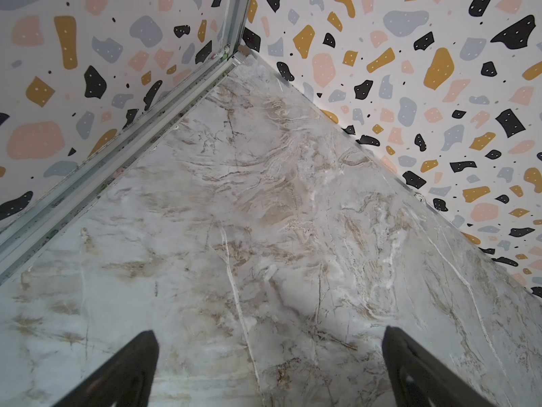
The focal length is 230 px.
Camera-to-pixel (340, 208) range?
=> Pixel (340, 208) sits about 45.7 cm away.
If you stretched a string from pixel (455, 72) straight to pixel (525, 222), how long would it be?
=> About 38.8 cm, straight-line.
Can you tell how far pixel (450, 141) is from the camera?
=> About 48.1 cm.
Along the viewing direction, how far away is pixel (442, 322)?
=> Pixel (442, 322) sits about 45.6 cm away.
